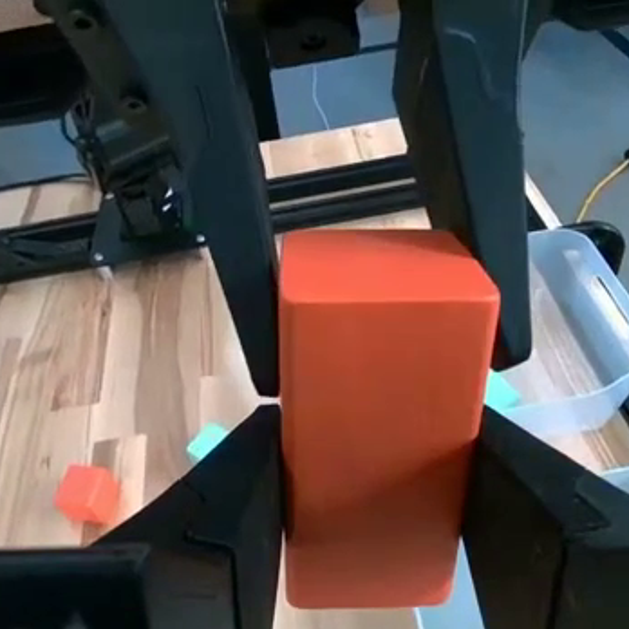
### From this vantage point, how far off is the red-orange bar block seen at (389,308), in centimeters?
The red-orange bar block seen at (389,308) sits about 7.9cm away.

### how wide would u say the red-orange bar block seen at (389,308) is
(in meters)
I'd put it at 0.029m.

